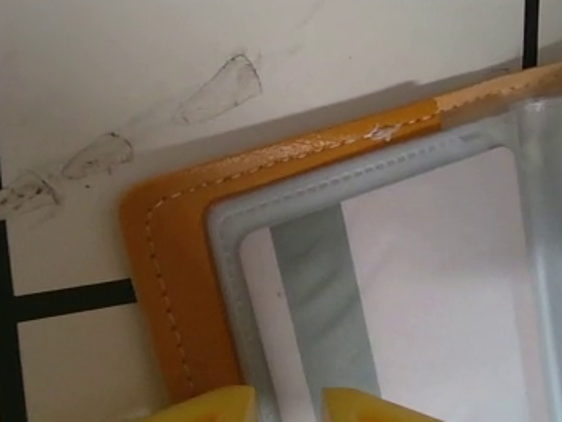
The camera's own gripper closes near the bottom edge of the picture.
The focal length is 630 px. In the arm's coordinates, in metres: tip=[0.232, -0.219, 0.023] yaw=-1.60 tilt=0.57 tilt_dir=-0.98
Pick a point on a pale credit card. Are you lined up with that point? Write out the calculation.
Pale credit card: at (443, 281)
Where the gripper would land: (265, 393)
Error right in the image ~ 0.034 m
Error up in the image ~ 0.015 m
Image right, in the arm's axes = (cos(yaw), sin(yaw)) = (cos(-1.60), sin(-1.60)) = (-0.029, -1.000)
Image up, in the arm's axes = (-sin(yaw), cos(yaw)) = (1.000, -0.029)
Move = error right * image right + error up * image up = 0.034 * (-0.029, -1.000) + 0.015 * (1.000, -0.029) = (0.014, -0.034) m
Goal = tip + move = (0.232, -0.219) + (0.014, -0.034) = (0.246, -0.253) m
Length of the move = sqrt(0.014**2 + (-0.034)**2) = 0.037 m
Lined up (within 0.02 m)? 0.037 >= 0.02, so no
